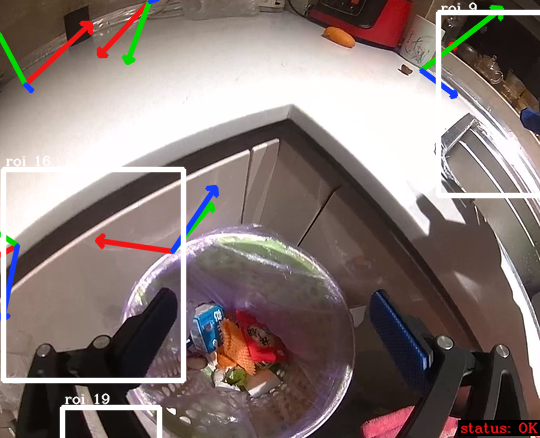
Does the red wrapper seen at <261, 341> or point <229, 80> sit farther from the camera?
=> the red wrapper seen at <261, 341>
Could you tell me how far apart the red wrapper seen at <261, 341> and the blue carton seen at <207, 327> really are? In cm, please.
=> 10.0cm
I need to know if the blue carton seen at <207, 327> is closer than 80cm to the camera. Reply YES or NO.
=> YES
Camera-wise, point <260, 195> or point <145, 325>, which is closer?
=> point <145, 325>
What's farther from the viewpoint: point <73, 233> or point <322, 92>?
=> point <322, 92>
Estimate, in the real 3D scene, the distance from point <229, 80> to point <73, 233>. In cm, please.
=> 19.7cm
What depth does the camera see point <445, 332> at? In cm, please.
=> 16.3cm
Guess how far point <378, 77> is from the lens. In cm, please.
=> 28.5cm
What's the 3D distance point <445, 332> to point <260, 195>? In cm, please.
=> 28.1cm
